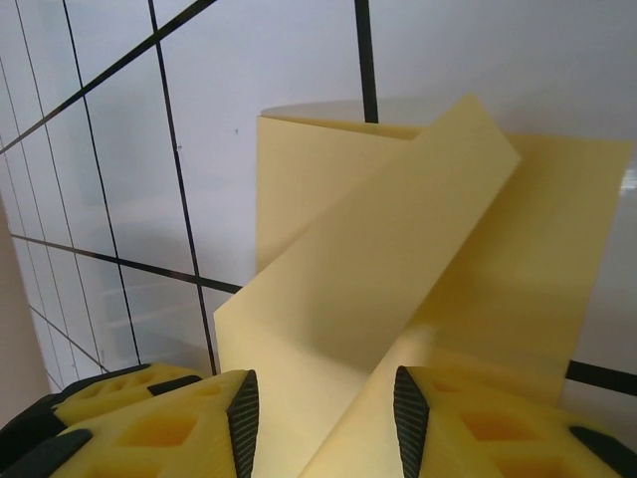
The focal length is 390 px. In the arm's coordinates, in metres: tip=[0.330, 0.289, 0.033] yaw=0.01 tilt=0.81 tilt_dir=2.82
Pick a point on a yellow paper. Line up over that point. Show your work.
Yellow paper: pixel (499, 323)
Going straight down, the gripper lands at: (379, 357)
Offset right in the picture ≈ 0.030 m
Offset up in the picture ≈ 0.019 m
Picture right, in the arm's axes = (cos(yaw), sin(yaw)) = (cos(0.01), sin(0.01)) = (1.000, 0.010)
Picture up, in the arm's axes = (-sin(yaw), cos(yaw)) = (-0.010, 1.000)
Move = offset right × picture right + offset up × picture up = 0.030 × (1.000, 0.010) + 0.019 × (-0.010, 1.000) = (0.030, 0.019) m
New position = tip + move = (0.330, 0.289) + (0.030, 0.019) = (0.360, 0.308) m
Length of the move = √(0.030² + 0.019²) = 0.036 m
Already lined up (within 0.02 m)? 0.036 ≥ 0.02, so no
